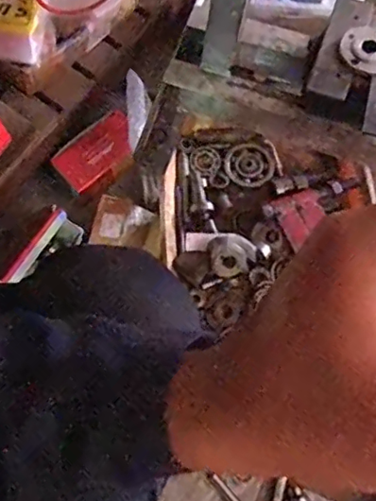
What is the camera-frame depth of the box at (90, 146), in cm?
75.7
